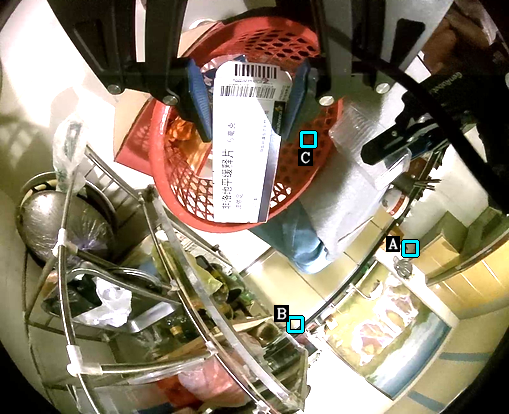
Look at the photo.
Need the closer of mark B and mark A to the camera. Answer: mark B
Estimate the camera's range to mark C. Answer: around 26.8 centimetres
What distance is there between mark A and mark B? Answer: around 163.1 centimetres
